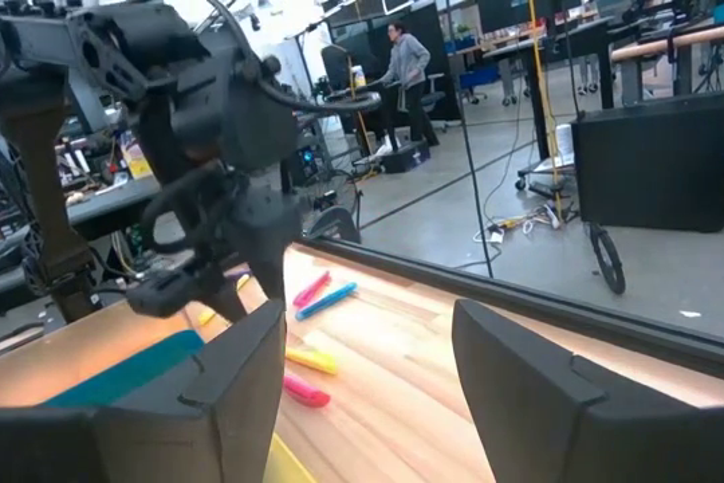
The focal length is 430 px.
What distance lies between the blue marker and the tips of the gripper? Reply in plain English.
The blue marker is located 0.441 m from the end effector's fingertips.
